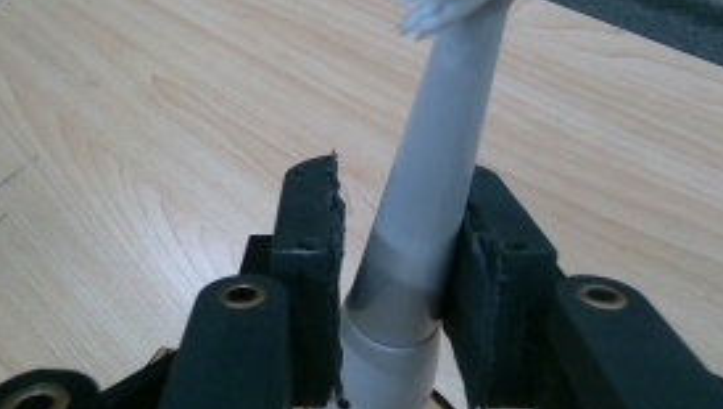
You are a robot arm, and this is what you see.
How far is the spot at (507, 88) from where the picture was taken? 31 cm
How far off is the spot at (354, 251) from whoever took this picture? 27 cm
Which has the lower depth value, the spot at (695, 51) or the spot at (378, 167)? the spot at (378, 167)
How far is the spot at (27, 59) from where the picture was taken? 35 cm
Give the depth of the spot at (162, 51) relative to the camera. 34 cm
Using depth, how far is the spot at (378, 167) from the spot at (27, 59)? 24 cm
